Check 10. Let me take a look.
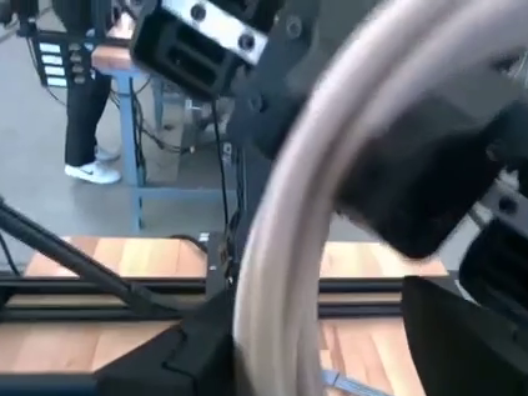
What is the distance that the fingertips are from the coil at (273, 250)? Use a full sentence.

The distance separating the coil at (273, 250) from the fingertips is 37 millimeters.

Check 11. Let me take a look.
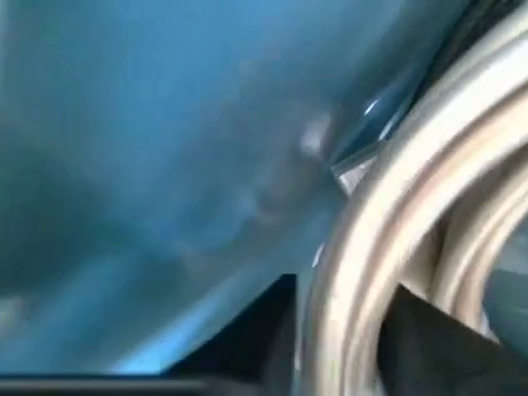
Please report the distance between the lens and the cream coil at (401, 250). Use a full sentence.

From where the picture was taken, the cream coil at (401, 250) is about 88 millimeters away.

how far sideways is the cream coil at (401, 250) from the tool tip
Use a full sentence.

For the fingers to line up with the cream coil at (401, 250), the hand should shift 12 millimeters right.

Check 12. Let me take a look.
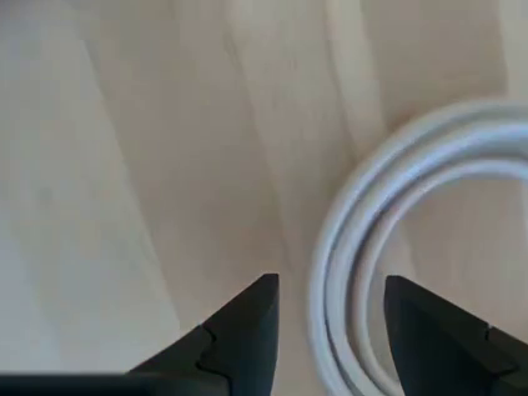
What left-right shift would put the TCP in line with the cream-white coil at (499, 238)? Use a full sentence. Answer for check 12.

Compared with the fingertips, the cream-white coil at (499, 238) sits off to the side by 70 millimeters right.

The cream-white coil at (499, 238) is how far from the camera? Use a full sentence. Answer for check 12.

Looking through the camera, the cream-white coil at (499, 238) is about 162 millimeters away.

